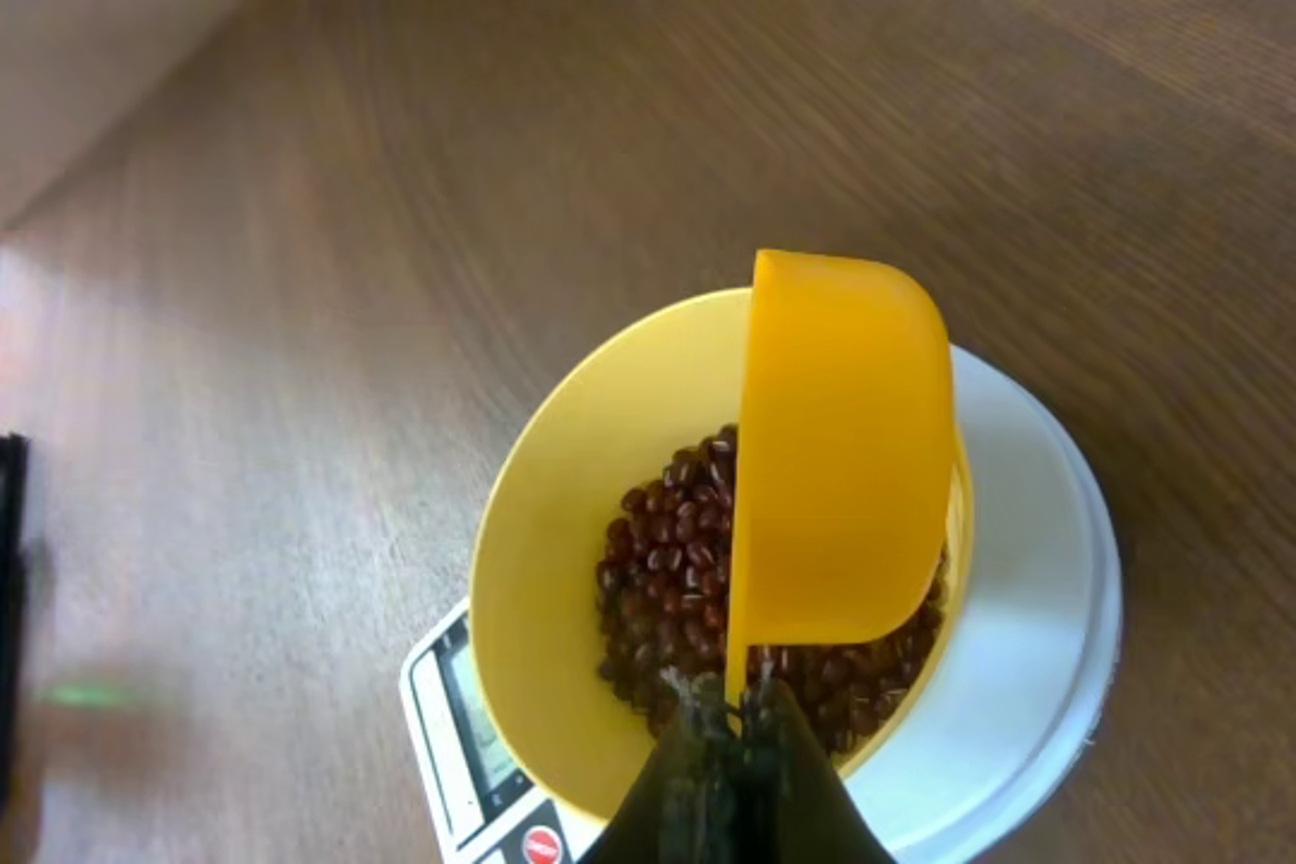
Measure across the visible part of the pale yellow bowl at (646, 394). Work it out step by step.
Actual size ≈ 10.8 cm
Edges: (530, 773), (648, 318)
Size in the image = sqrt((648 - 530)^2 + (773 - 318)^2) = 470 px
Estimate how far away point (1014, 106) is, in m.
0.286
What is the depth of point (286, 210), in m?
0.506
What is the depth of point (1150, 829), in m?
0.180
